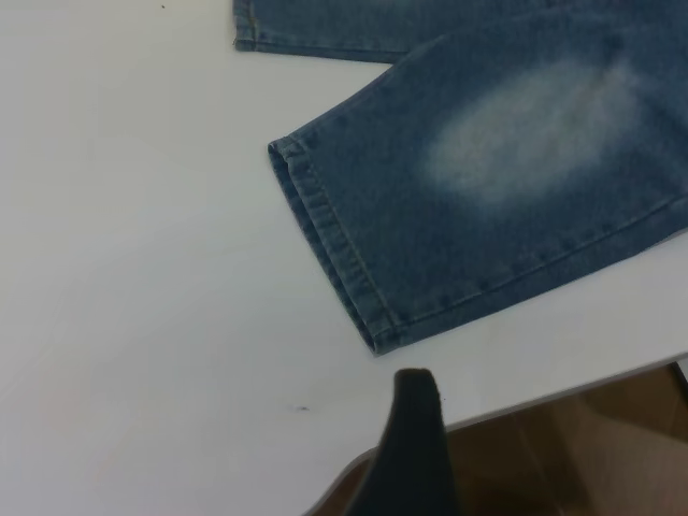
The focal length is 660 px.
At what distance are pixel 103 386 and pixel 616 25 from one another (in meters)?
0.433

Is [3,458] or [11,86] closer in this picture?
[3,458]

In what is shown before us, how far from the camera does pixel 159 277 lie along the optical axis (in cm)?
44.4

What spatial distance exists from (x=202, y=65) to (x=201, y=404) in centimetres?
27.7

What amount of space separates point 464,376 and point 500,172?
0.150 meters

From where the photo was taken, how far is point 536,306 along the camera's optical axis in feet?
1.355

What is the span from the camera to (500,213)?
0.443 meters

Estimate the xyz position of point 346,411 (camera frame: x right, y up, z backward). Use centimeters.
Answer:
(-0.3, -8.6, -38.9)

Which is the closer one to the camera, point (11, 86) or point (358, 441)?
point (358, 441)

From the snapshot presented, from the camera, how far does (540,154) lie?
0.459 metres

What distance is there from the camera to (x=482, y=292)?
41.8cm

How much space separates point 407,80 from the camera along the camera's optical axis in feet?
1.621

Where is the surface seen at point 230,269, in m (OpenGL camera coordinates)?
(-0.081, -0.003, -0.443)

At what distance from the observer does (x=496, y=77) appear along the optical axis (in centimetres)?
48.3

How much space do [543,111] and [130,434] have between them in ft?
1.141

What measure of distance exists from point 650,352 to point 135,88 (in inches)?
16.33

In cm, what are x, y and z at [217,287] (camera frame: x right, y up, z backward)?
(-8.9, -1.5, -43.8)

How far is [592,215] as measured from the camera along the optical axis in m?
0.435

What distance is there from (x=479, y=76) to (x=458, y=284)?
165 millimetres

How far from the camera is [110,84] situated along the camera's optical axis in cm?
52.5
